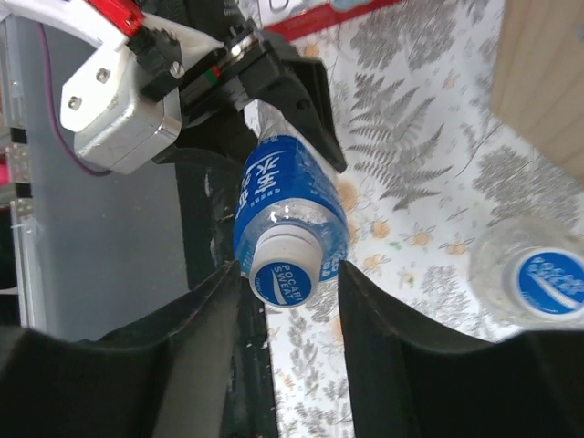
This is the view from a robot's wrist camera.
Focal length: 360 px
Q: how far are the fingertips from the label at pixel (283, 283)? approx. 0.3 inches
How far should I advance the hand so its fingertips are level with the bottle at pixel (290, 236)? approx. 0.5 inches
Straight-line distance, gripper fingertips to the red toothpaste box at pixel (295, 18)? approx. 13.4 inches
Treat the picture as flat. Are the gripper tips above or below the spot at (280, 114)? below
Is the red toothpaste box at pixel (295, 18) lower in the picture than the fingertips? no
